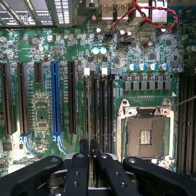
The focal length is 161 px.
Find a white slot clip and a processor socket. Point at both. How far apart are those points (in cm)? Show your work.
White slot clip: at (86, 71), depth ≈ 18.9 cm
Processor socket: at (145, 134), depth ≈ 21.3 cm
Difference in the image plane ≈ 11.3 cm
Depth difference = 21.3 - 18.9 = 2.4 cm
Total distance = √(difference in the image plane² + depth difference²) = √(11.3² + 2.4²) = 11.6 cm
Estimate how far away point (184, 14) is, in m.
0.199
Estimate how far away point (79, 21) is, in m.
0.199
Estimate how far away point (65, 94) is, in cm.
20.7
